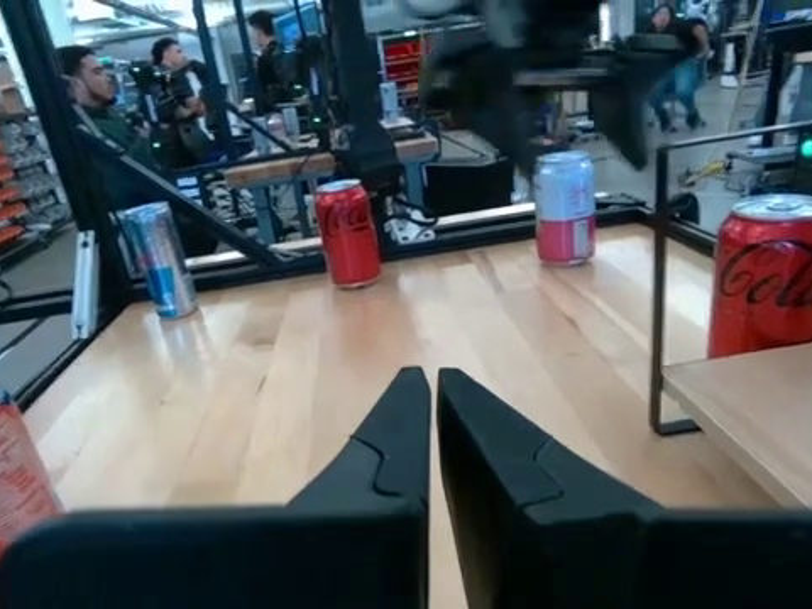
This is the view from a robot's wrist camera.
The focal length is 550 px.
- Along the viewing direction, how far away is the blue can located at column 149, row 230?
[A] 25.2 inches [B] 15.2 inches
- [A]
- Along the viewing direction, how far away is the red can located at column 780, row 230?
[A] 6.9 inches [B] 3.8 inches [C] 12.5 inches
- [C]
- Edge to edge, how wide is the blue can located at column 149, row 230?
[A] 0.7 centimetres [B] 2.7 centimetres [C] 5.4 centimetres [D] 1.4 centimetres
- [C]
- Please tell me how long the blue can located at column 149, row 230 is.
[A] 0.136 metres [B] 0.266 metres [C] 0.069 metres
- [A]
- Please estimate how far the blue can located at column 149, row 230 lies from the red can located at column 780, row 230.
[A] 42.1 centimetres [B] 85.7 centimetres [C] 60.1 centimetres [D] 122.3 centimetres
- [C]
